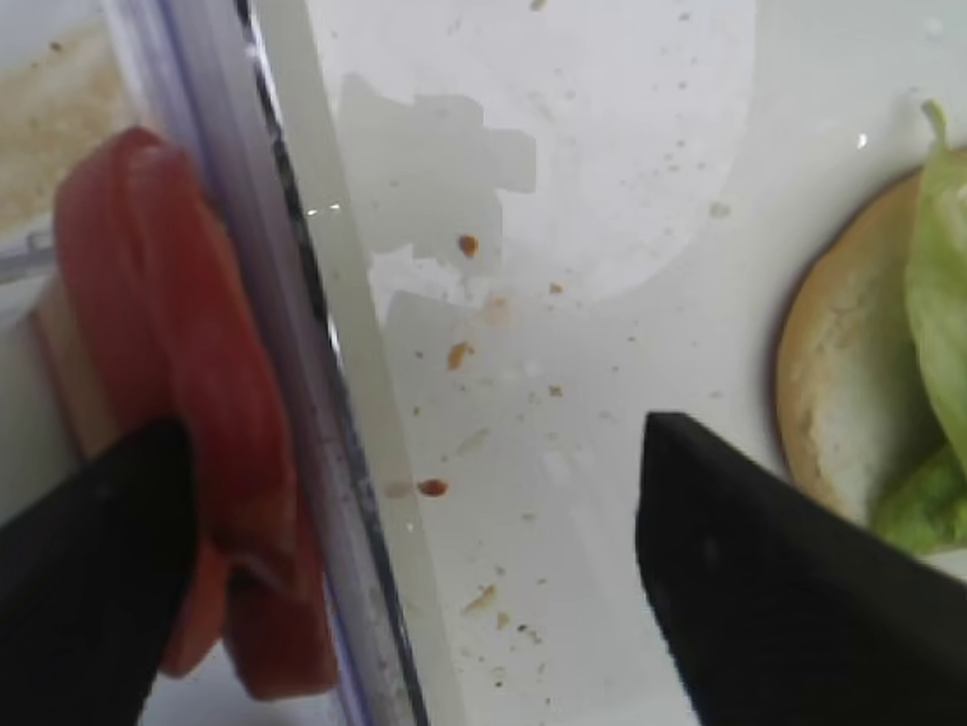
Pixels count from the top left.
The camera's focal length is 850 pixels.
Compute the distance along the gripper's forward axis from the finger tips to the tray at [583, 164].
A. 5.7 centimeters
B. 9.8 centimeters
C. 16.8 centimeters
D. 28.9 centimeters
A
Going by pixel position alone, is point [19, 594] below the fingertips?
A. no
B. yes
B
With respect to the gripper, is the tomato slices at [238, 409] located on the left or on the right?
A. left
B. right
A
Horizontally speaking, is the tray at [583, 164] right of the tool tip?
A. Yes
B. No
A
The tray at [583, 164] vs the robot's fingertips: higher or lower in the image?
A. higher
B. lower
A
